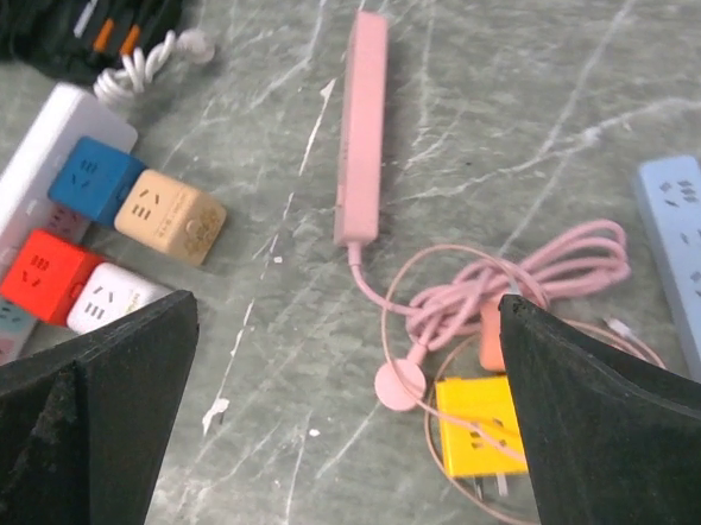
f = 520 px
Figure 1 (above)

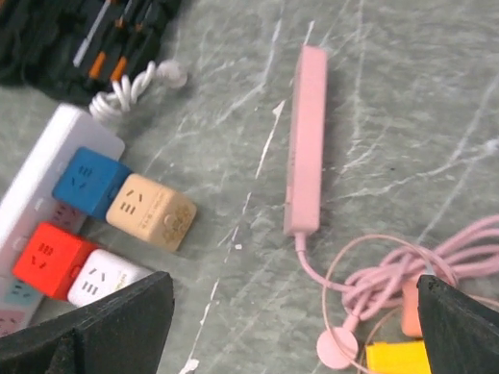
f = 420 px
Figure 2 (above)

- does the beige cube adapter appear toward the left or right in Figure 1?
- left
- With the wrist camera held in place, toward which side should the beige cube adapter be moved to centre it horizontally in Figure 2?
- right
